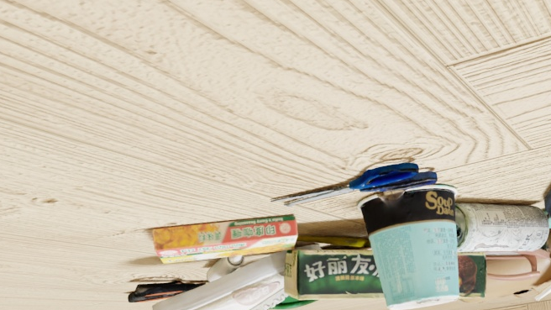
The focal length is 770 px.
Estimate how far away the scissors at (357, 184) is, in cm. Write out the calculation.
Opposite edges: (271, 199), (437, 174)
Actual span across the view ≈ 16.1 cm
Span in pixels = √((437 − 271)² + (199 − 174)²) = 168 px
Depth = focal length × actual span / span in pixels = 770 × 16.1 / 168 = 73.8 cm
